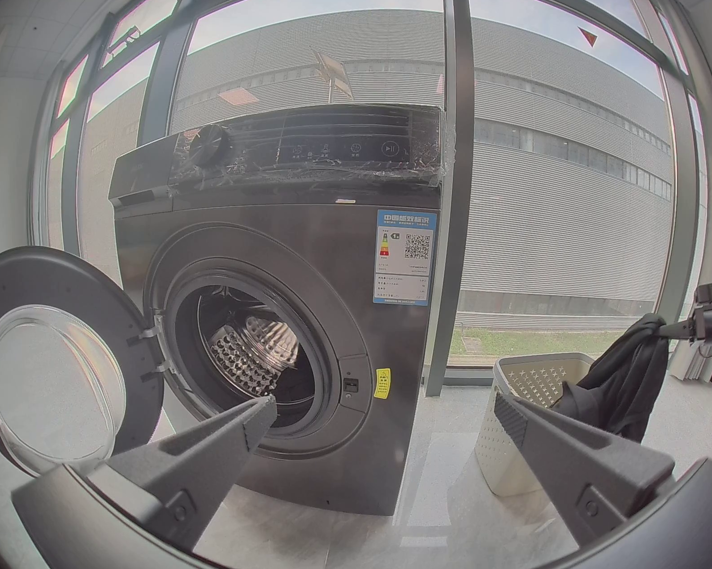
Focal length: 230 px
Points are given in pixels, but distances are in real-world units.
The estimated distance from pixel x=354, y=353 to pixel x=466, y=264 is 29.4 inches.
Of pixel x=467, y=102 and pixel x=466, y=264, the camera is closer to pixel x=467, y=102.
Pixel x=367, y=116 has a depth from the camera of 9.1 inches.
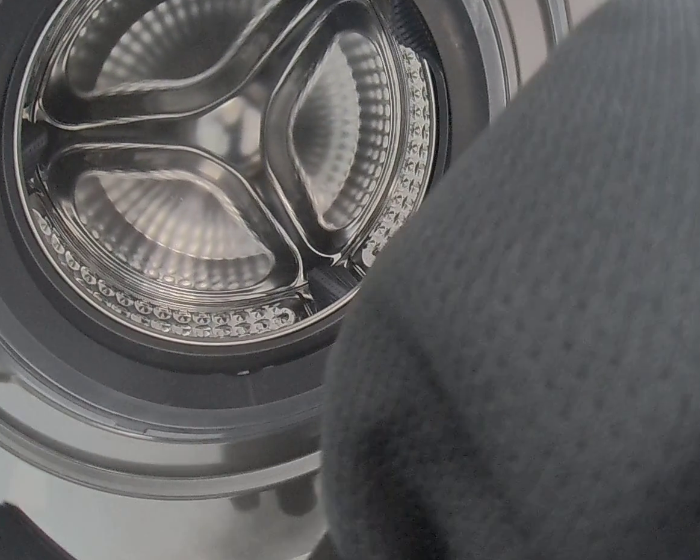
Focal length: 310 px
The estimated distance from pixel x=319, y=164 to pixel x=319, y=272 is 6.4 inches.
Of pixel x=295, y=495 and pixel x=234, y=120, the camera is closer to pixel x=295, y=495.
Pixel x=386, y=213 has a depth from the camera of 19.1 inches.
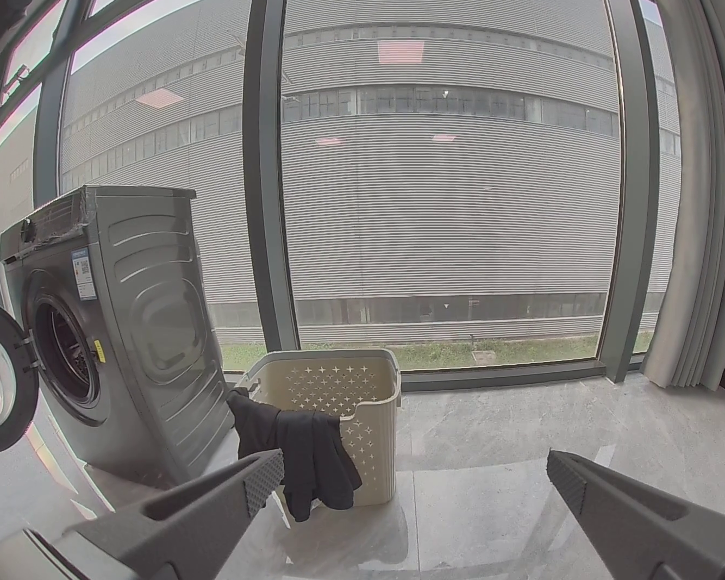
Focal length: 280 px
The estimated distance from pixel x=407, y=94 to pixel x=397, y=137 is 6.6 inches.
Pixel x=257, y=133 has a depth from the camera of 34.8 inches.
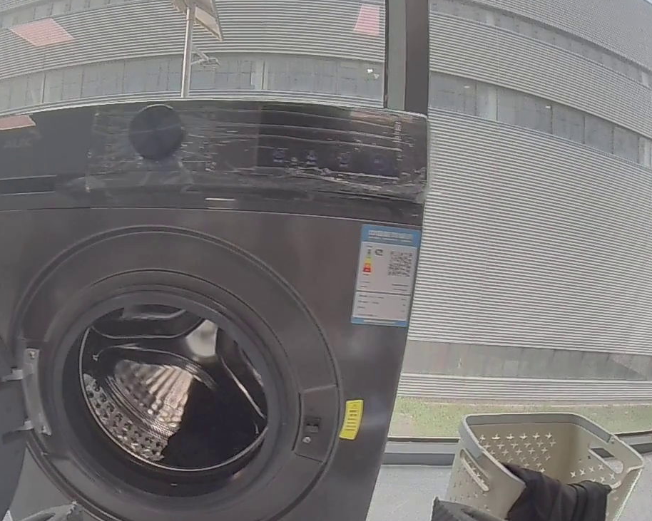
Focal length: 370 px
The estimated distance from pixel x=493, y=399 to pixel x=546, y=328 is 11.9 inches.
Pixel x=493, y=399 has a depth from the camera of 47.7 inches.
